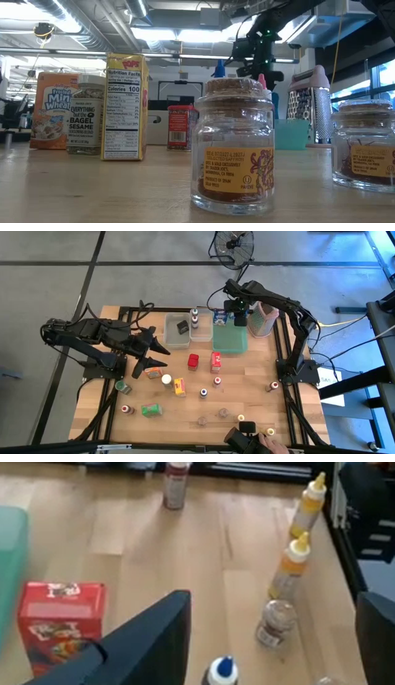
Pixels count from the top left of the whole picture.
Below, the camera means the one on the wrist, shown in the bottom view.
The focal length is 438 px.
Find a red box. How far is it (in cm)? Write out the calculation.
Location: (63, 626)
Endpoints: (19, 629), (101, 629)
Span in pixels = 101 - 19 = 82 px
True span: about 7.3 cm
Depth = focal length * true span / span in pixels = 438 * 7.3 / 82 = 39.0 cm
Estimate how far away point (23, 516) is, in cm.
54.0
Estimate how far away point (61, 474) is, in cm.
70.0
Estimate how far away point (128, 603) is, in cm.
55.8
